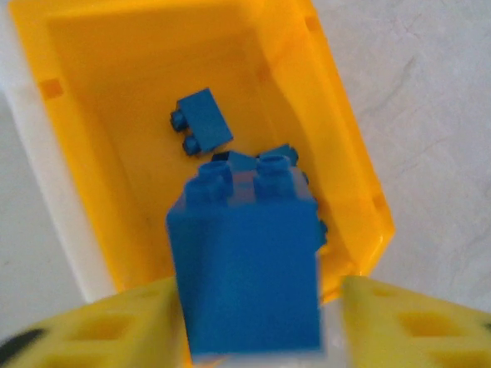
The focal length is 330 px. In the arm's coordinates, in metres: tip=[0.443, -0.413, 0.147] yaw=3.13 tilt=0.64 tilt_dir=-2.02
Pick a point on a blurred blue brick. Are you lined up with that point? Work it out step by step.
Blurred blue brick: pixel (245, 252)
Where the gripper would land if lowered vertically: (264, 292)
Offset right in the image: about -0.009 m
Offset up in the image: about 0.013 m
Image right, in the arm's axes = (cos(yaw), sin(yaw)) = (cos(3.13), sin(3.13)) = (-1.000, 0.012)
Image up, in the arm's axes = (-sin(yaw), cos(yaw)) = (-0.012, -1.000)
Move = offset right * image right + offset up * image up = -0.009 * (-1.000, 0.012) + 0.013 * (-0.012, -1.000) = (0.009, -0.013) m
Goal = tip + move = (0.443, -0.413) + (0.009, -0.013) = (0.452, -0.426) m
Length of the move = sqrt(0.009^2 + (-0.013)^2) = 0.016 m
Lined up (within 0.02 m)? 0.016 < 0.02, so yes
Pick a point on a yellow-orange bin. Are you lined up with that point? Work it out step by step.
Yellow-orange bin: pixel (349, 135)
Where the gripper would land if lowered vertically: (264, 292)
Offset right in the image: about 0.054 m
Offset up in the image: about 0.057 m
Image right, in the arm's axes = (cos(yaw), sin(yaw)) = (cos(3.13), sin(3.13)) = (-1.000, 0.012)
Image up, in the arm's axes = (-sin(yaw), cos(yaw)) = (-0.012, -1.000)
Move = offset right * image right + offset up * image up = 0.054 * (-1.000, 0.012) + 0.057 * (-0.012, -1.000) = (-0.055, -0.056) m
Goal = tip + move = (0.443, -0.413) + (-0.055, -0.056) = (0.388, -0.469) m
Length of the move = sqrt((-0.055)^2 + (-0.056)^2) = 0.078 m
Lined up (within 0.02 m)? 0.078 >= 0.02, so no
